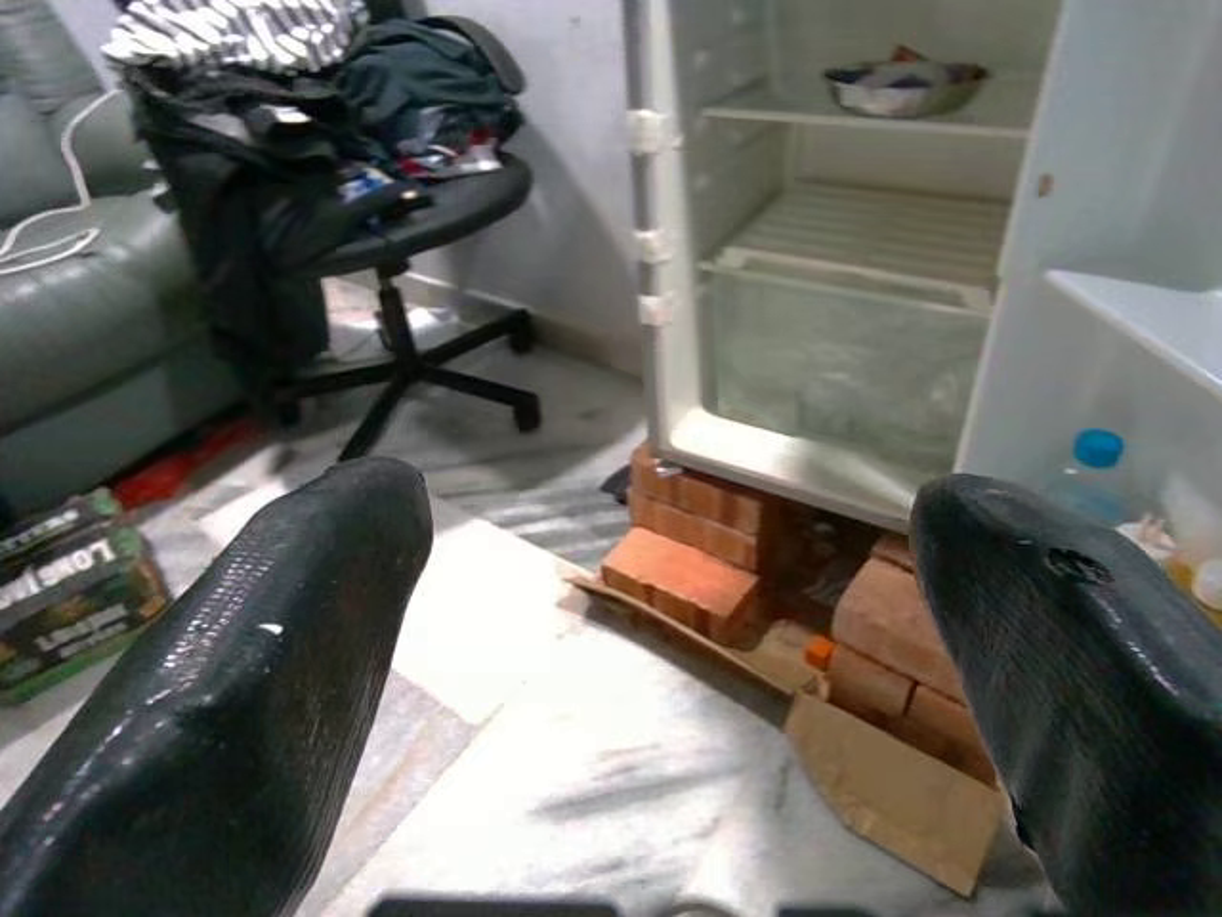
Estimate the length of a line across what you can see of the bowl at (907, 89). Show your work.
Actual span ≈ 13.5 cm
Edges: (829, 89), (980, 89)
Apparent span = 980 - 829 = 151 px
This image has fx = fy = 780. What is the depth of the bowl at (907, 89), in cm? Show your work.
Depth = focal length * actual span / apparent span = 780 * 13.5 / 151 = 69.7 cm
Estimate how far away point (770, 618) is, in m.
1.008
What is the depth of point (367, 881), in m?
0.799
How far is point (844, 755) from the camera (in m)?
0.815
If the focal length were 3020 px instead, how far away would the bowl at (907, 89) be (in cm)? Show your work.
Depth = focal length * actual span / apparent span = 3020 * 13.5 / 151 = 270.0 cm
